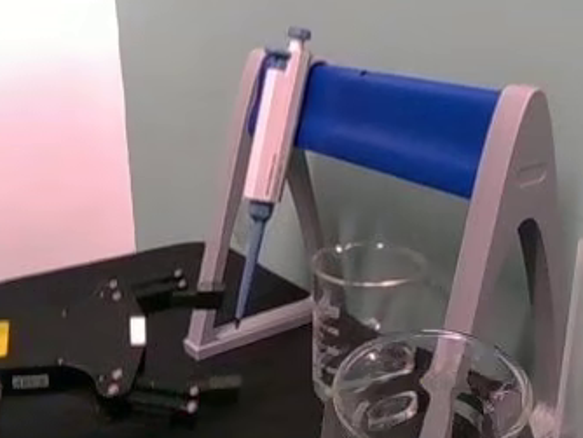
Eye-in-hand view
Give me the direct distance from the surface at [82, 74] to the surface at [95, 81].
A. 1.0 cm
B. 2.0 cm
Answer: B
Report the depth value at the surface at [82, 74].
A. 62.2 cm
B. 106.3 cm
Answer: B
Farther one, the surface at [547, 131] or the surface at [4, 194]?
A. the surface at [4, 194]
B. the surface at [547, 131]
Answer: A
Please report the distance between the lens and the surface at [95, 81].
A. 107.5 cm
B. 58.2 cm
Answer: A
Which sits in front relative to the camera, the surface at [75, 271] or the surface at [344, 231]?
A. the surface at [75, 271]
B. the surface at [344, 231]
Answer: B
